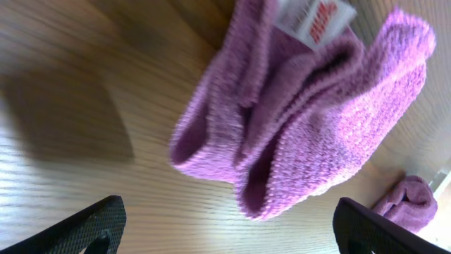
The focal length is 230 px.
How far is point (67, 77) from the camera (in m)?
0.083
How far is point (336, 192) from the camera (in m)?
0.296
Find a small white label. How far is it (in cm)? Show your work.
Pixel: (313, 20)
Endpoints: (275, 25), (347, 25)
Size in the image = 347 − 275 = 72 px
Actual size ≈ 3.1 cm
Depth = focal length × actual size ÷ size in the image = 230 × 3.1 ÷ 72 = 9.9 cm
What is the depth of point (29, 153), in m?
0.088
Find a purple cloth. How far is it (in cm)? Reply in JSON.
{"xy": [294, 109], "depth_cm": 9.9}
